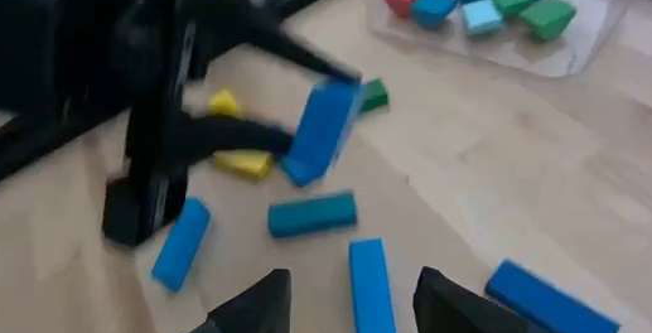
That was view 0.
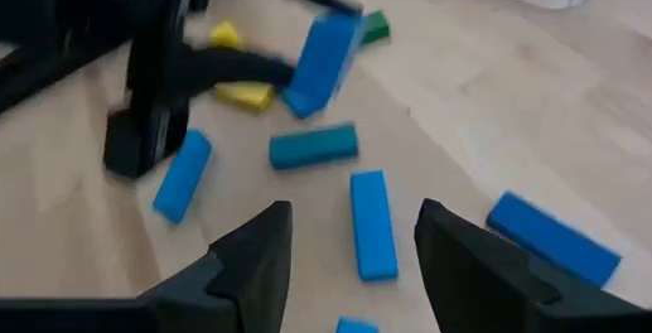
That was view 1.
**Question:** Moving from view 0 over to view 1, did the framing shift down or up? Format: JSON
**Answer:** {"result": "down"}

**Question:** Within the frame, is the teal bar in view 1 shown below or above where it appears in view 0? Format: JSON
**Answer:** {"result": "above"}

